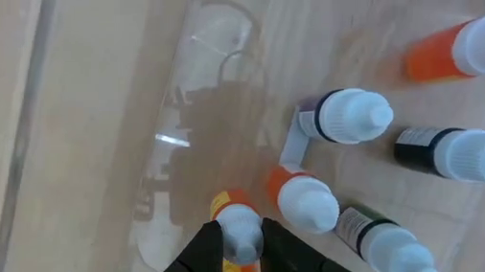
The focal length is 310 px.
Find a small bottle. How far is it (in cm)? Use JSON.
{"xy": [383, 243], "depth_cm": 10.7}
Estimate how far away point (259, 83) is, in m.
0.126
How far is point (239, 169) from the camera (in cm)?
13.2
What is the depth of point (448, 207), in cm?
13.5
